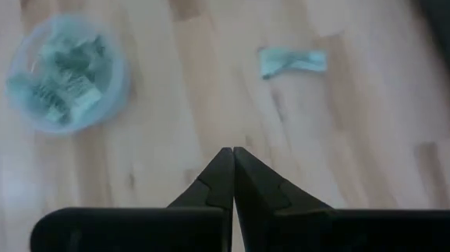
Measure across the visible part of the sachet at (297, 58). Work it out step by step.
True size ~ 5.8 cm
Edges: (259, 64), (326, 55)
Size in pixels = sqrt((326 - 259)**2 + (64 - 55)**2) = 68 px
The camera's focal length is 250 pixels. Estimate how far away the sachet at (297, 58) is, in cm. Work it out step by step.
Distance = focal length * true size / size in pixels = 250 * 5.8 / 68 = 21.3 cm
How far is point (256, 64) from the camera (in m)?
0.24
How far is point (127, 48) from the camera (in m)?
0.27
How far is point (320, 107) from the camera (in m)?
0.23
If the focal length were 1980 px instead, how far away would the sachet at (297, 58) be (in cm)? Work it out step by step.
Distance = focal length * true size / size in pixels = 1980 * 5.8 / 68 = 168.9 cm
